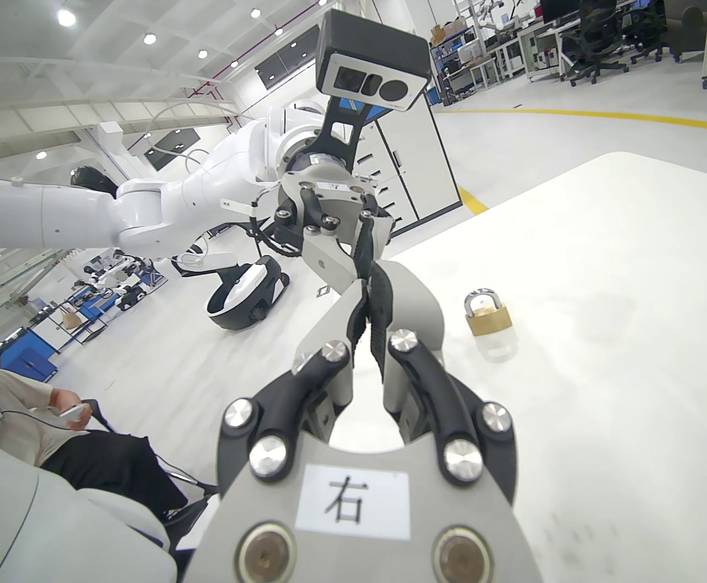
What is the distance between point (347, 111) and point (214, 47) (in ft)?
23.84

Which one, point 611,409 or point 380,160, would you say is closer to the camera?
point 611,409

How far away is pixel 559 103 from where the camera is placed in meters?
2.88

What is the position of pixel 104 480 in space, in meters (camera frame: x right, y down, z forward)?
(-0.719, 0.584, 0.661)

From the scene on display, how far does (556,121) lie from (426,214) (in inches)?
70.58

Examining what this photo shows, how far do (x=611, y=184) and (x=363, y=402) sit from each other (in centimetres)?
47.7

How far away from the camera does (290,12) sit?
17.044 feet

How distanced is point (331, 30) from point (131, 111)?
727.5cm

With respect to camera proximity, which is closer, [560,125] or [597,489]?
[597,489]

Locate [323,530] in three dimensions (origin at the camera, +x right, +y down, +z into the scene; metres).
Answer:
(-0.007, 0.055, 0.053)

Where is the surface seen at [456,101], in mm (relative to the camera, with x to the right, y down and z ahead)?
(2290, -3927, 5660)

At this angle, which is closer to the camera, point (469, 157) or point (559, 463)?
point (559, 463)

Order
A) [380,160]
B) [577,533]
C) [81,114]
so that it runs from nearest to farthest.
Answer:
[577,533] < [380,160] < [81,114]

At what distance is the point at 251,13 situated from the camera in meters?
4.71

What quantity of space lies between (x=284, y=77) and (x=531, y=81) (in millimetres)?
4946

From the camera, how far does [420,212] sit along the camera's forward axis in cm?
226.4

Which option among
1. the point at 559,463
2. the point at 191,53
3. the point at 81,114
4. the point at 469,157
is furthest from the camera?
the point at 191,53

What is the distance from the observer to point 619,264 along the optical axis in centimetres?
27.0

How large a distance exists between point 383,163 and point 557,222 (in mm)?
1861

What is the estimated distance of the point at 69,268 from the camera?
413.5 centimetres

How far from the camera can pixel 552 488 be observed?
169mm

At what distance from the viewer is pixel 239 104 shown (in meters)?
5.84

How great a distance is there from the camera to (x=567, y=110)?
8.508 feet
